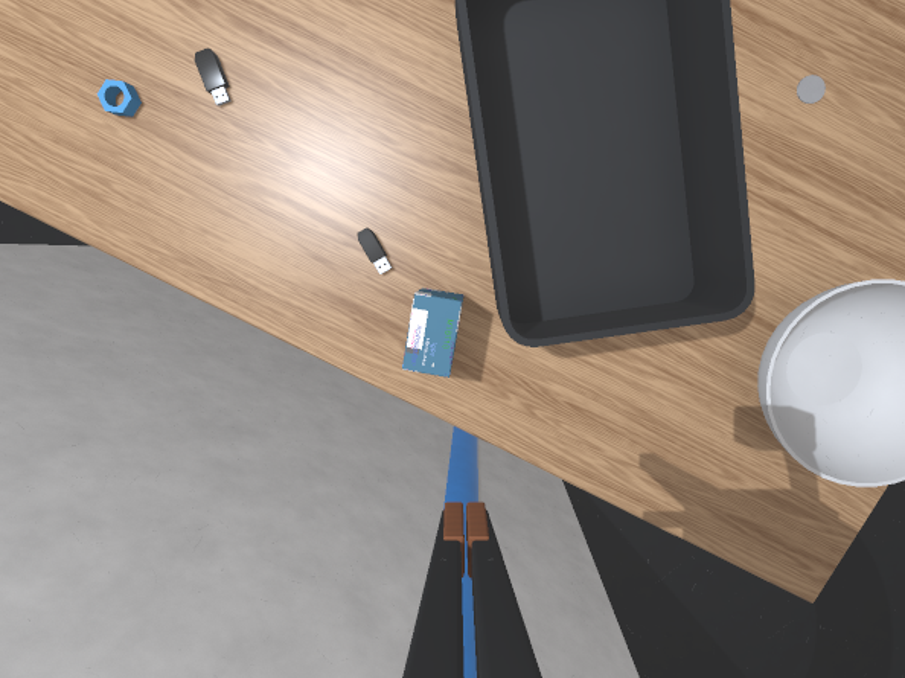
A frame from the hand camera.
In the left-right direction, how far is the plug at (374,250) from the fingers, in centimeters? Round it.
left: 7
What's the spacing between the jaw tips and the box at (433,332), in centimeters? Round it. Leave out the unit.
26
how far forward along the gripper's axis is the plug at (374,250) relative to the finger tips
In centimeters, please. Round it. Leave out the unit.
32
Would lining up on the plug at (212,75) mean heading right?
No
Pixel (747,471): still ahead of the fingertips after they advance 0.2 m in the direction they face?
Yes
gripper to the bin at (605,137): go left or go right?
right
